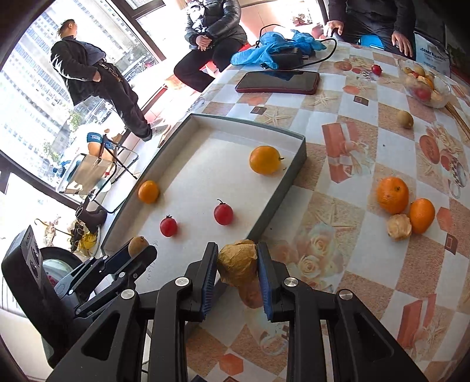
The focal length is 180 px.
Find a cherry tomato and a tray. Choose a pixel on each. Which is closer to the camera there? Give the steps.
Cherry tomato: pixel (222, 212), depth ≈ 19.6 cm
Tray: pixel (201, 166), depth ≈ 26.3 cm
Compare the depths: 19.6 < 26.3
Closer to the camera: cherry tomato
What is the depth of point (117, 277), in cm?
13.1
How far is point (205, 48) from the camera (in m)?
0.975
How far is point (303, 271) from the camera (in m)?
0.159
